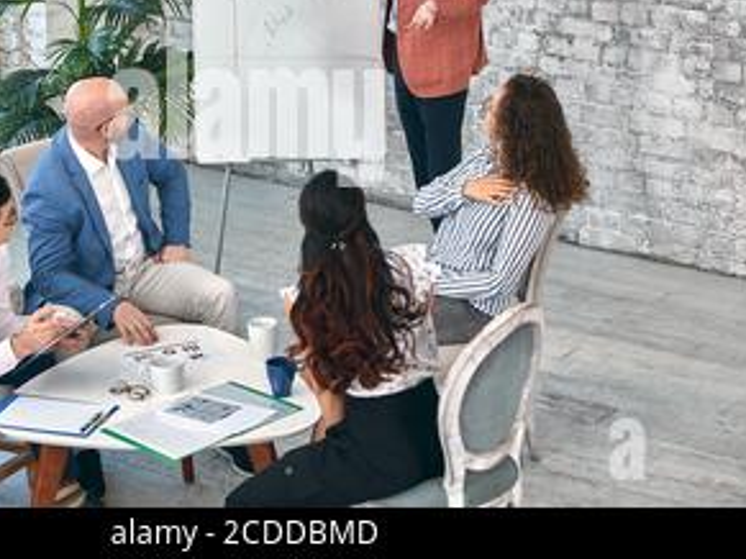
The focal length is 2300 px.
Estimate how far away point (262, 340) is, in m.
6.332
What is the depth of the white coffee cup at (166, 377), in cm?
608.6
